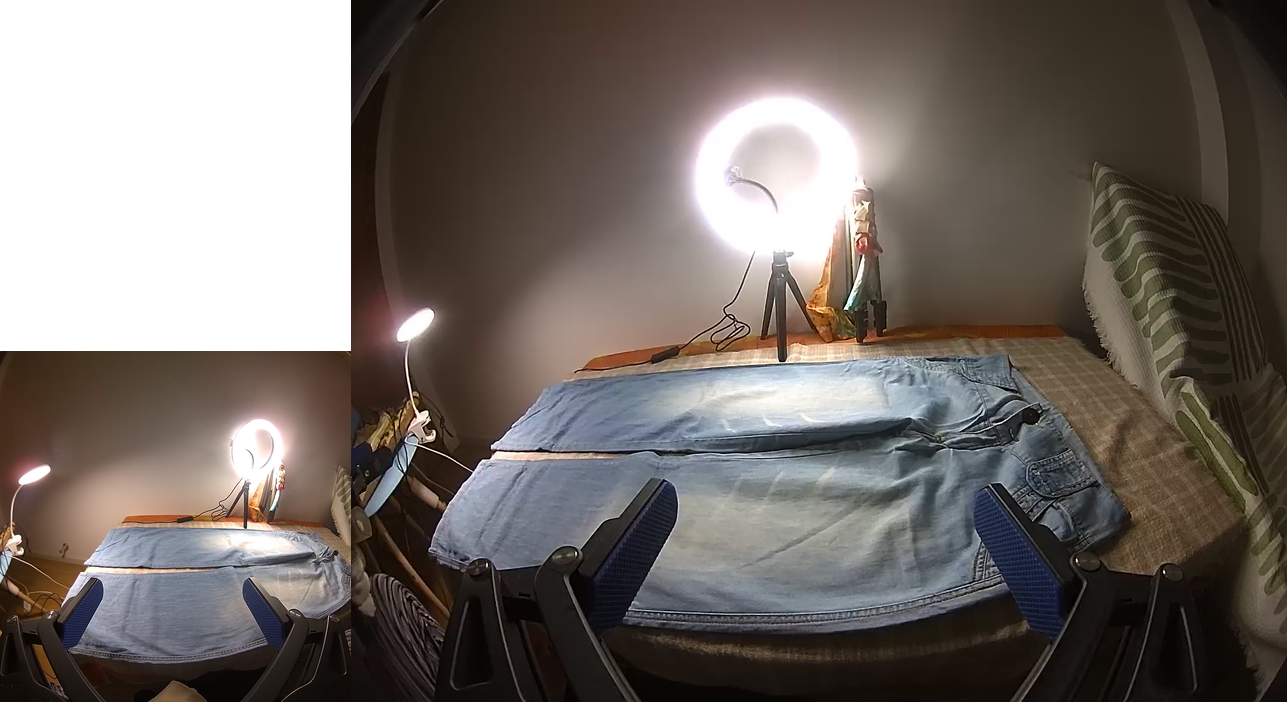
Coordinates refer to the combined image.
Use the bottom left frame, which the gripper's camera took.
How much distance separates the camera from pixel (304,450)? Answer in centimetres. Pixel (304,450) sits about 57.8 cm away.
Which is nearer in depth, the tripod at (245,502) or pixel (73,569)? The nearer one is the tripod at (245,502).
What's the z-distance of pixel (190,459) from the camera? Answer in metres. Looks like 0.631 m.
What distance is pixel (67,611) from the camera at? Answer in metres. 0.066 m.
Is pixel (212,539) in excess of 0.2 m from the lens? yes
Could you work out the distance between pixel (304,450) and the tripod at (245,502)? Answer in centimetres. I'd say 45.6 cm.
